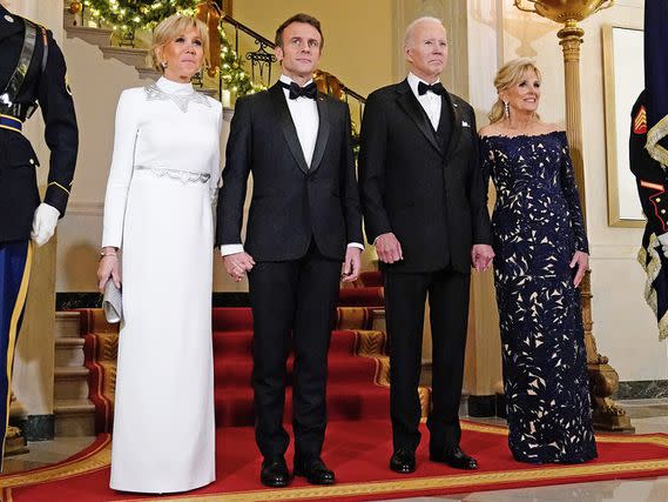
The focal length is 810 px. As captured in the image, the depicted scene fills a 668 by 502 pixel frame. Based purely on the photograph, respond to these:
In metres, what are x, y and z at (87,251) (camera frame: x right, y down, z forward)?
(-1.87, 0.00, 6.14)

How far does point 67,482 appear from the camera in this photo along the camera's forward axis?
10.5 ft

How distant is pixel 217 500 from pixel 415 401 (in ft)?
3.00

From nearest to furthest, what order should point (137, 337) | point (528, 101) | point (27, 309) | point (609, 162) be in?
1. point (137, 337)
2. point (528, 101)
3. point (27, 309)
4. point (609, 162)

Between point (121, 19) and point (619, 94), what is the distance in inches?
166

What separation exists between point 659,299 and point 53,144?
278 cm

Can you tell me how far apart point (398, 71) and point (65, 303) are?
2.98 metres

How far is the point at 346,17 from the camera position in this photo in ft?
34.0

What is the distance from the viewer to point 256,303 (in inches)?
122

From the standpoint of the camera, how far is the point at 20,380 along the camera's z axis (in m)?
4.25

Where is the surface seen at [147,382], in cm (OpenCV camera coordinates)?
(-68, 48, 297)

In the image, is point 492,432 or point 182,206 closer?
point 182,206

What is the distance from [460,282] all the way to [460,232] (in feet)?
0.70

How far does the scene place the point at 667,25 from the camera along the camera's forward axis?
372cm

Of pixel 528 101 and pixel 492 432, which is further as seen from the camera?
pixel 492 432

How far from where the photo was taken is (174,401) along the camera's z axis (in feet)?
9.80

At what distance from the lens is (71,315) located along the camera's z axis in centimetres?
524

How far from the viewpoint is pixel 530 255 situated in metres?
3.56

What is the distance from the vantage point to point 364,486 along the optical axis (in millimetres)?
3004

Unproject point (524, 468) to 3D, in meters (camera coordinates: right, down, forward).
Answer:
(0.79, 0.91, 3.35)

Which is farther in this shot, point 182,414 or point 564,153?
point 564,153

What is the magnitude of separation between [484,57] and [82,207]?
3.18 m

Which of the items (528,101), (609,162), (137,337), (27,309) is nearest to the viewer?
(137,337)
